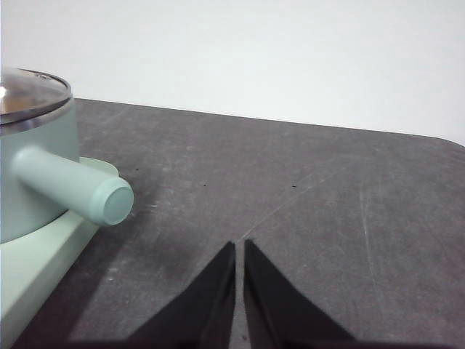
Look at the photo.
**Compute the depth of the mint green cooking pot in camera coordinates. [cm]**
Roughly 21.4 cm.

